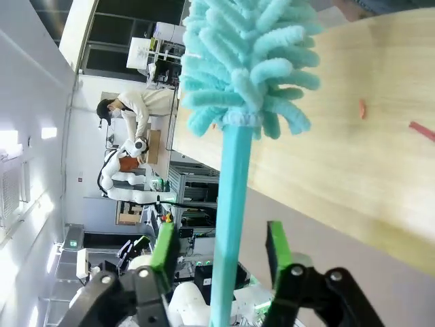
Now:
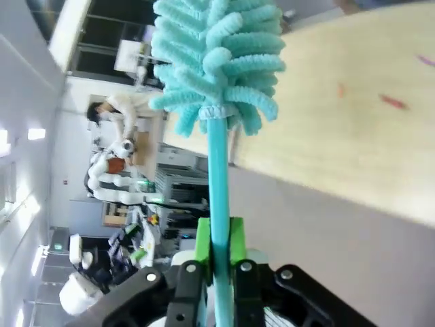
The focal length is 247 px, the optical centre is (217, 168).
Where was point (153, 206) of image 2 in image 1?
[167, 205]
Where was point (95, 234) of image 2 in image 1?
[110, 231]
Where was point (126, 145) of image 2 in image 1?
[137, 144]
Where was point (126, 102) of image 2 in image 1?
[138, 100]
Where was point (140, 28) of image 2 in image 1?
[150, 25]
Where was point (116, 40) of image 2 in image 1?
[126, 37]
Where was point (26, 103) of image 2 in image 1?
[37, 104]
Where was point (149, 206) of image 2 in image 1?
[162, 205]
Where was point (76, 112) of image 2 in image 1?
[87, 109]
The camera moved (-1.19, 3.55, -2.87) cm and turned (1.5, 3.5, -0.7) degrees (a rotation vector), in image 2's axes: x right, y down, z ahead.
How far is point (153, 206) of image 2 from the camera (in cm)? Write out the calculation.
Same point in image 1: (167, 205)
Lens distortion: small
Without the rotation = (167, 205) rotated by (-1.5, -3.5, 0.7) degrees = (150, 212)
Disparity in y = 212 - 206 = 6 px, too small to triangulate
Depth by eye ≈ 229.4 cm
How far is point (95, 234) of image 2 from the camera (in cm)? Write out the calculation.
Same point in image 1: (110, 231)
Lens distortion: too large to triangulate
Depth by eye ≈ 560.2 cm
